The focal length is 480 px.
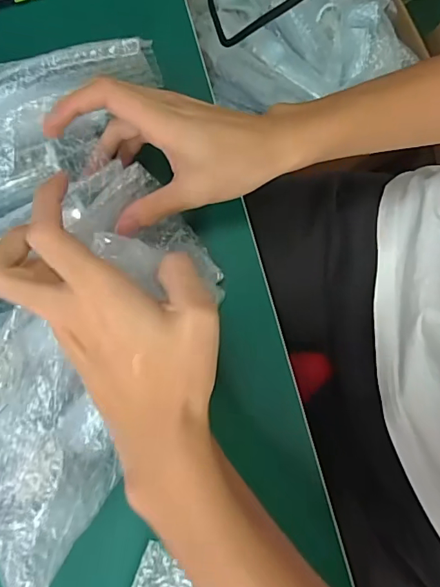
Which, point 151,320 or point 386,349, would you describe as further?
point 386,349

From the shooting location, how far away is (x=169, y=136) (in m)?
0.280

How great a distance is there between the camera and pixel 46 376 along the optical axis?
29.8 centimetres

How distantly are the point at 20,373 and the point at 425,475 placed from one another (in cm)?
30.9

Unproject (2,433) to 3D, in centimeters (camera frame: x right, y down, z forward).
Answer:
(-12.4, 7.5, 28.6)

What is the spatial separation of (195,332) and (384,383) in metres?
0.215

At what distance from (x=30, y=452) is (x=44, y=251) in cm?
12.0

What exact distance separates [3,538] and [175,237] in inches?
7.64

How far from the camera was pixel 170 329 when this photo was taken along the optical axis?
0.801 feet

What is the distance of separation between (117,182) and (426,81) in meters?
0.226

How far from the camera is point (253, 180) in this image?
1.024 feet

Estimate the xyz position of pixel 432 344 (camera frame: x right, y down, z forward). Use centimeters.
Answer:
(16.4, 3.5, 38.2)

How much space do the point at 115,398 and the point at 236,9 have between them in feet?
2.481

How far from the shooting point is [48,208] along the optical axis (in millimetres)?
240

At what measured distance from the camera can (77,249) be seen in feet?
0.779

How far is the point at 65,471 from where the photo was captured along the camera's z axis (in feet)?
0.942

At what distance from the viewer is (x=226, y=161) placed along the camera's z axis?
297mm

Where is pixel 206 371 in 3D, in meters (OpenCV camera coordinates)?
(-0.007, 0.037, 0.254)

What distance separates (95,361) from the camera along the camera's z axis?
9.98 inches
